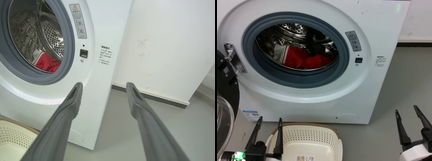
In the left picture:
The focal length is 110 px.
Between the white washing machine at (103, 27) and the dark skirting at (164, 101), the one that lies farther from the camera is the dark skirting.
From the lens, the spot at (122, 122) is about 74.0 centimetres away.
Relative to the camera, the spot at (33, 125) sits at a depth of 53.5 centimetres.
